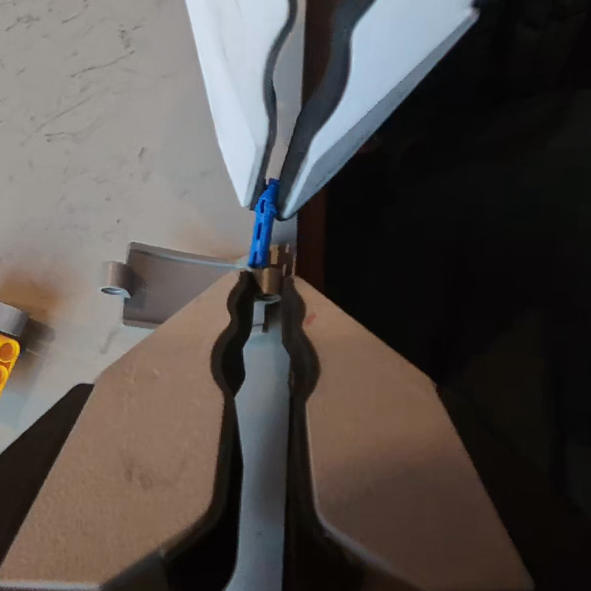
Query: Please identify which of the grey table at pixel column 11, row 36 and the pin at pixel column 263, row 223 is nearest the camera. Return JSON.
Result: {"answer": "pin"}
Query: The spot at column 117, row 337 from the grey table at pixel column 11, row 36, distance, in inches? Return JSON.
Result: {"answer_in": 5.7}
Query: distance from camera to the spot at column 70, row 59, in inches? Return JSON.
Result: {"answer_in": 8.3}
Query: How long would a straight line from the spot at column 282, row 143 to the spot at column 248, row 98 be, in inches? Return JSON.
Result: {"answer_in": 1.9}
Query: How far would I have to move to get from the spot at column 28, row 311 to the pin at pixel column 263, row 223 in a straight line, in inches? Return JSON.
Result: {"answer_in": 3.6}
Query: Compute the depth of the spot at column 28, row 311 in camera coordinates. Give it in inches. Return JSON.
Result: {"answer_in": 7.0}
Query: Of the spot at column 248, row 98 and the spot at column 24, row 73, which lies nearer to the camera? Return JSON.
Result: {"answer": "spot at column 248, row 98"}
